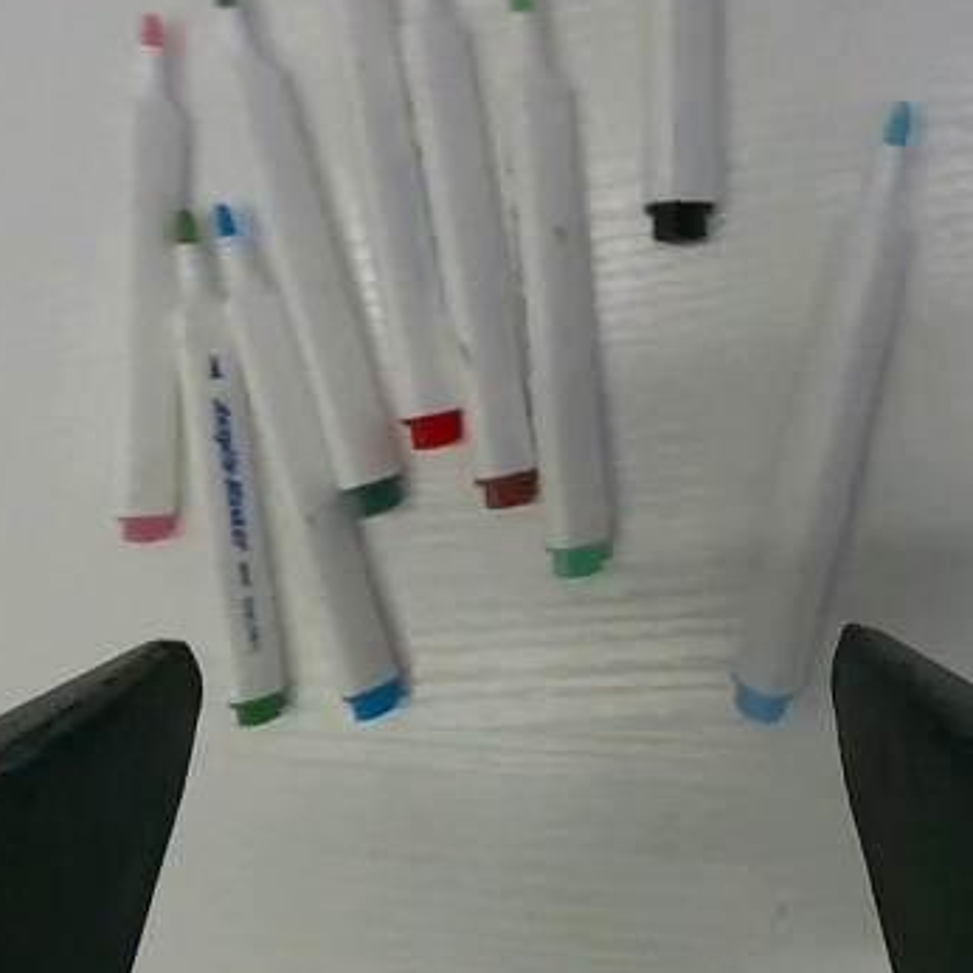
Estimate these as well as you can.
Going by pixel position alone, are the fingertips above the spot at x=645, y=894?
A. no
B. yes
B
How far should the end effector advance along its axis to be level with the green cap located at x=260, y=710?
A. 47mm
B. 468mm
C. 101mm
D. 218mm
A
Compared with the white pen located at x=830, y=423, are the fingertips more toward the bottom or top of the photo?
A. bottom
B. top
A
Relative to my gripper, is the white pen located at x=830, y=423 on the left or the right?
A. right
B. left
A
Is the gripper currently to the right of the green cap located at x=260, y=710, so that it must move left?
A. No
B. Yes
B
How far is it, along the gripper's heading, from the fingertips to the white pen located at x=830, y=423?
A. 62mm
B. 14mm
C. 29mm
A
